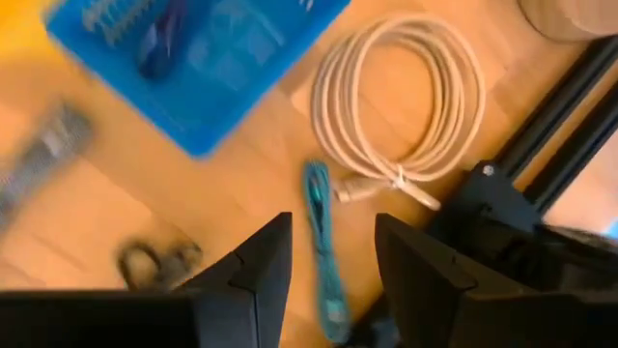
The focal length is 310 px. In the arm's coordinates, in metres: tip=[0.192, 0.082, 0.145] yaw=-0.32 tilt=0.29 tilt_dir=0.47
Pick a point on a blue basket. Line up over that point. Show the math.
Blue basket: pixel (247, 37)
Going straight down, the gripper lands at: (280, 165)
Error right in the image ≈ -0.025 m
Error up in the image ≈ 0.101 m
Image right, in the arm's axes = (cos(yaw), sin(yaw)) = (cos(-0.32), sin(-0.32)) = (0.949, -0.315)
Image up, in the arm's axes = (-sin(yaw), cos(yaw)) = (0.315, 0.949)
Move = error right × image right + error up × image up = -0.025 × (0.949, -0.315) + 0.101 × (0.315, 0.949) = (0.008, 0.104) m
Goal = tip + move = (0.192, 0.082) + (0.008, 0.104) = (0.200, 0.186) m
Length of the move = √(0.008² + 0.104²) = 0.104 m
Lined up before the move (within 0.02 m)? 0.104 ≥ 0.02, so no
